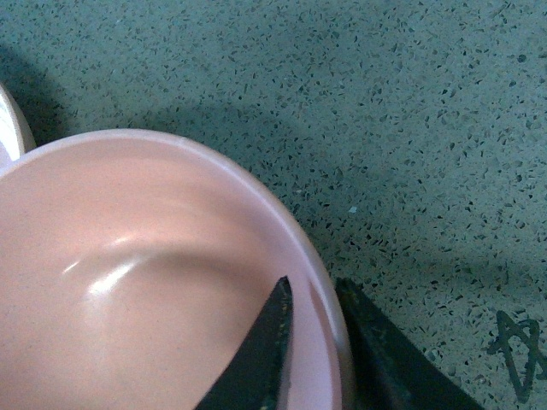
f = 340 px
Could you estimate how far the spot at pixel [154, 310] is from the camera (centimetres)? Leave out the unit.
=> 13
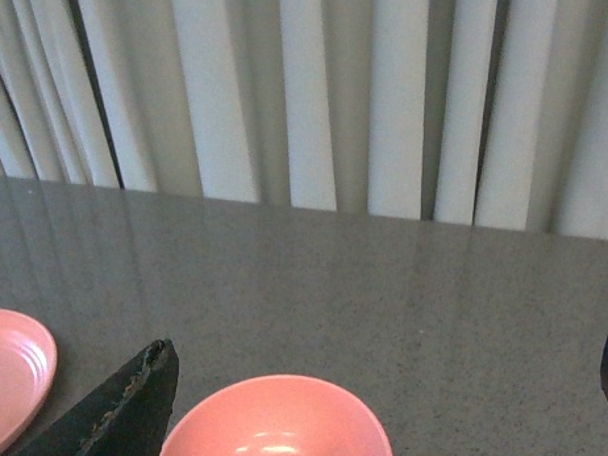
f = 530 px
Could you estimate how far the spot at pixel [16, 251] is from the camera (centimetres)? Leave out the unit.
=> 62
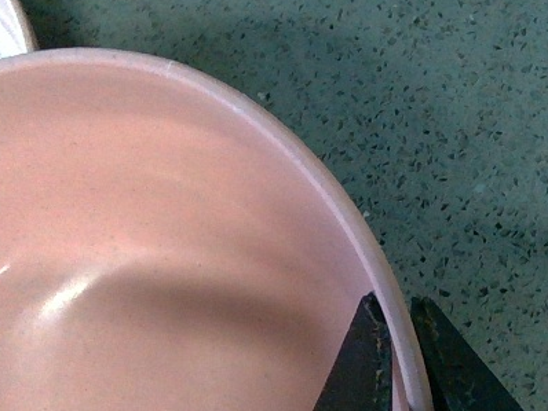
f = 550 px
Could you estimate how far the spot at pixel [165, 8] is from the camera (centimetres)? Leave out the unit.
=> 20
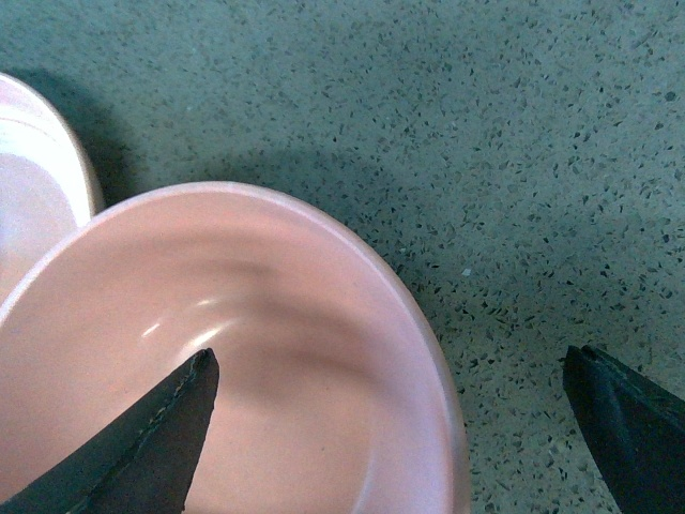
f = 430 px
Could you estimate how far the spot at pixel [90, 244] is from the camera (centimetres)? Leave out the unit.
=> 13
